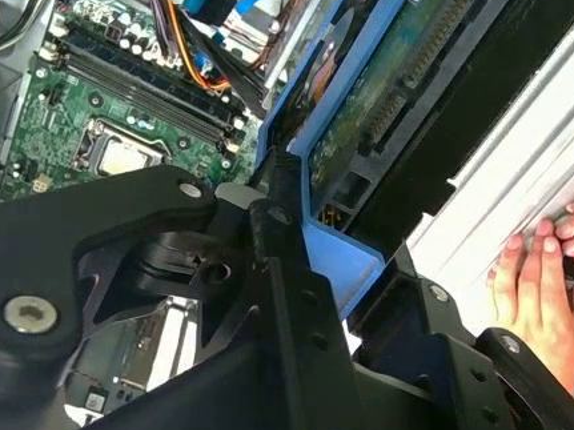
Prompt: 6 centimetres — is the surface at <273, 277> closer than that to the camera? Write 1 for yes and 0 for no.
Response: 0

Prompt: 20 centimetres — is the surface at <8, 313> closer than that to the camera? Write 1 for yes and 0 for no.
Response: 1

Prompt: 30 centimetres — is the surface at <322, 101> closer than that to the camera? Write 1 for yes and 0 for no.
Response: 1

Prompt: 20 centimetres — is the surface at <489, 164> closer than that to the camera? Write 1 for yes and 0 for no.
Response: 0

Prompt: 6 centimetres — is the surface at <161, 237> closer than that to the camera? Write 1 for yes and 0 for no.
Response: 0

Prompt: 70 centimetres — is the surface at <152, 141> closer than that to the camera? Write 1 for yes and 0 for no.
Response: 1

